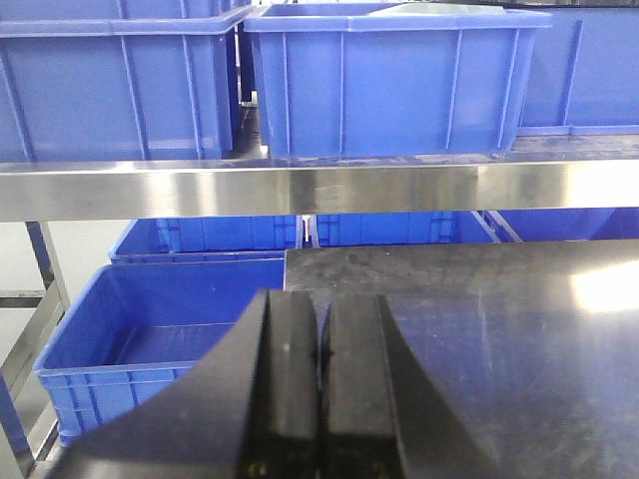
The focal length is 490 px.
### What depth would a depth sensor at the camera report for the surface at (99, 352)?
99.3 centimeters.

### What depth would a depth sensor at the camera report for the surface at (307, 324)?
10.5 centimeters.

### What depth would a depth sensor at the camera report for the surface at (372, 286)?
52.6 centimeters.

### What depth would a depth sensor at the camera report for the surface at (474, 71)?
58.9 centimeters.

